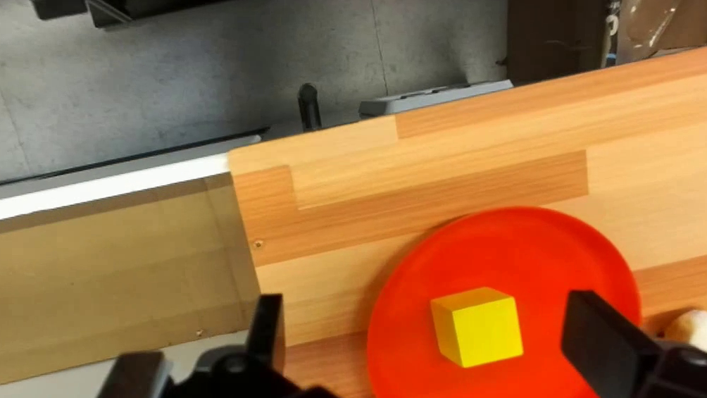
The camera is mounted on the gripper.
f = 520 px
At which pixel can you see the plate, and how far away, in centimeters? (522, 247), 35.9 cm
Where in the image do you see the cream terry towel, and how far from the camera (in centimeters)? This photo doesn't show any cream terry towel.
